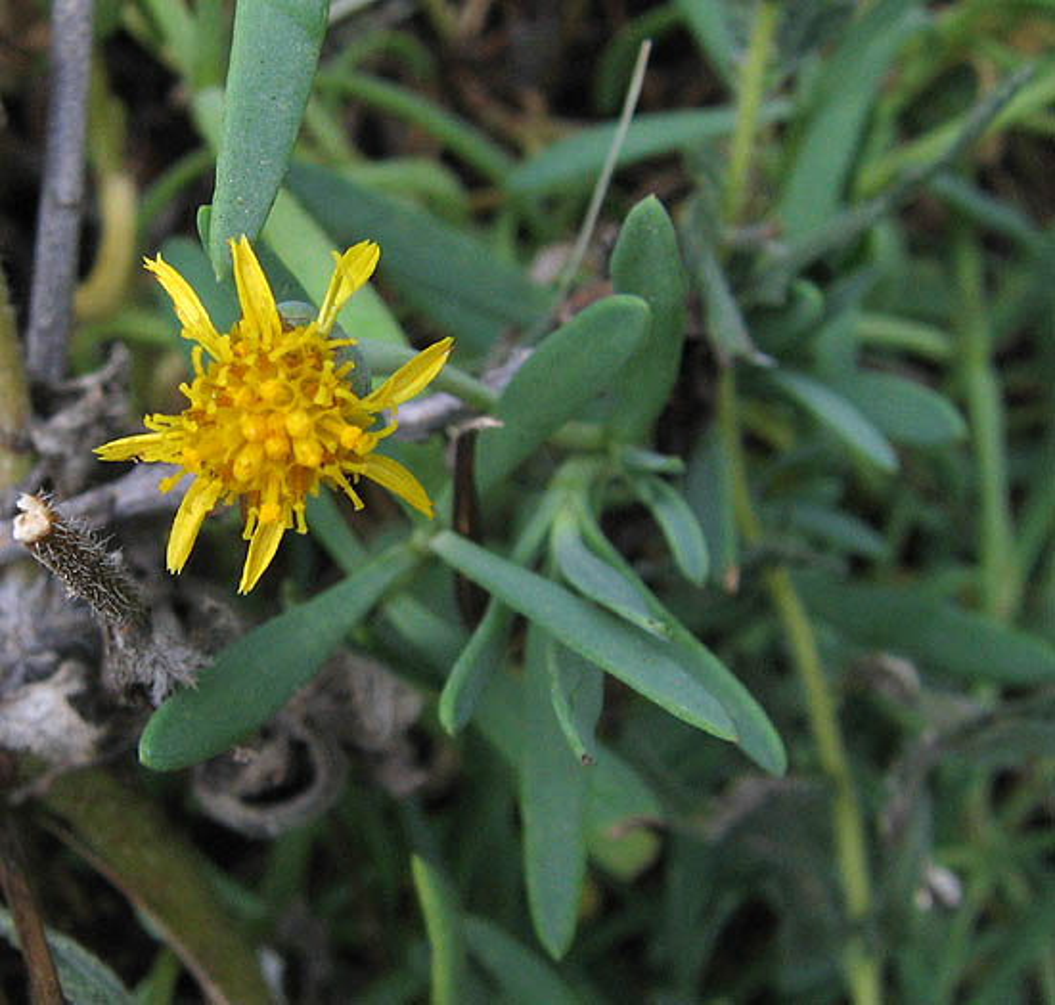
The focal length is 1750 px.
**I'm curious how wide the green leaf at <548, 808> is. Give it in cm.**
approximately 0.4 centimetres

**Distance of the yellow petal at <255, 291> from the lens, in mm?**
approximately 92 millimetres

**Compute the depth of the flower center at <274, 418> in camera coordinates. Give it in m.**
approximately 0.092 metres

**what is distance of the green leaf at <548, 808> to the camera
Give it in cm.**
approximately 10.6 centimetres

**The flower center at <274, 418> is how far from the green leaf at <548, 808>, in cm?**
approximately 3.1 centimetres

